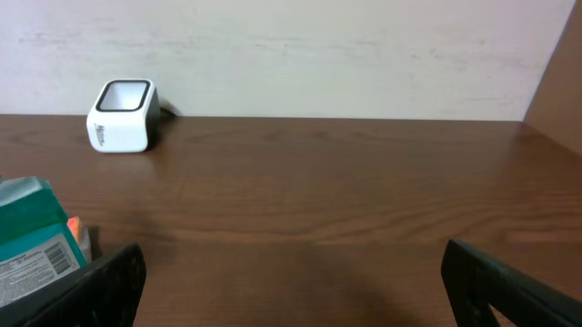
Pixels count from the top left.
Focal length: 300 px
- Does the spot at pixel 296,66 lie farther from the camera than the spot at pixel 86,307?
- Yep.
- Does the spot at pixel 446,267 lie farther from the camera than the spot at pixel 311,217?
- Nope.
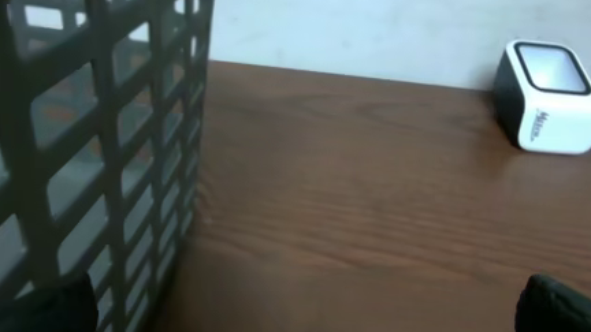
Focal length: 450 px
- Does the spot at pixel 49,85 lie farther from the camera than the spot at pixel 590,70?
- Nope.
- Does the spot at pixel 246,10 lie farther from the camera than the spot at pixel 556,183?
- Yep.
